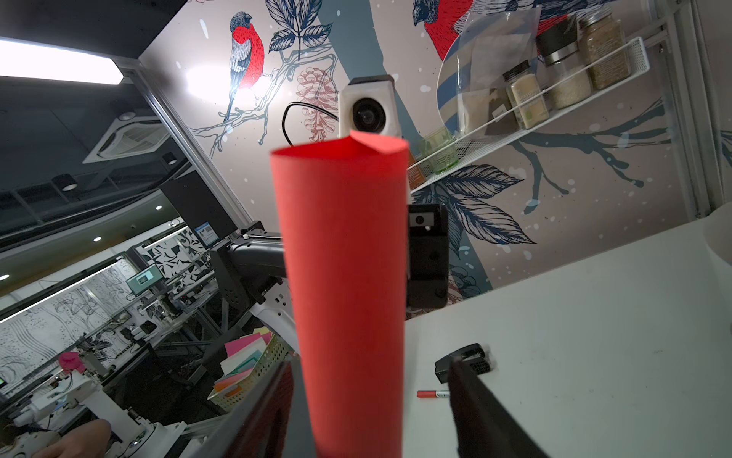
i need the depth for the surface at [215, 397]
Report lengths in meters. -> approximately 0.823 m
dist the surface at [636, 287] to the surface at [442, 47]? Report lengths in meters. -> approximately 0.585 m
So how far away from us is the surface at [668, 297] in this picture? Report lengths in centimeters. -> approximately 43.4 cm
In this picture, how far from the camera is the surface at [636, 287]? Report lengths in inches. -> approximately 18.8 in
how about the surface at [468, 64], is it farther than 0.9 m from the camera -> no
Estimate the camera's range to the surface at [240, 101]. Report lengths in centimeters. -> approximately 68.3 cm
